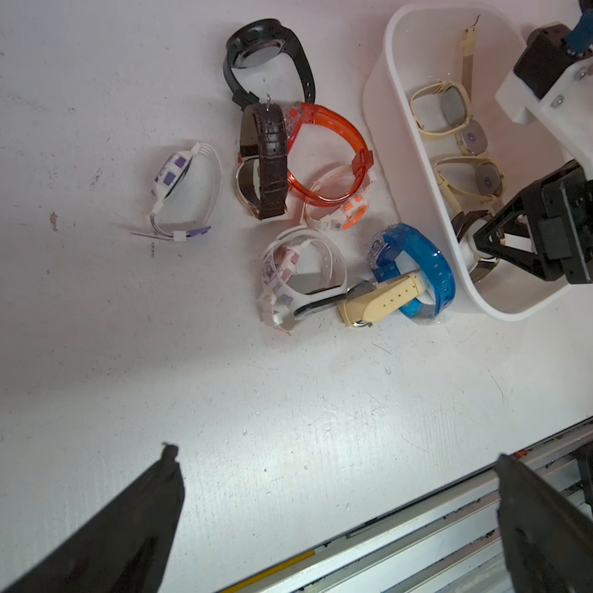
If the blue watch seen at (400, 237) marks the destination, how far should the brown leather watch seen at (262, 157) travel left/right, up/down and forward/back as the camera sees it? No need to be exact.
=> 4 inches to the right; 2 inches down; 2 inches forward
Identify the direction, left or right, in which the white storage box seen at (420, 58) must move to be horizontally centred in the picture.
=> left
Would a person carrying the white storage box seen at (420, 58) over to the black watch seen at (262, 40) have to move it toward the right or the left side of the photo?
=> left
Would getting the brown leather watch seen at (262, 157) to the white storage box seen at (420, 58) involve moving it closer to the camera or farther from the camera?
=> farther
What vertical direction in the picture is the white storage box seen at (420, 58) from the brown leather watch seen at (262, 157), up or down?
=> up
Should the blue watch seen at (400, 237) go down or up in the frame in order to reach the black watch seen at (262, 40)?
=> up
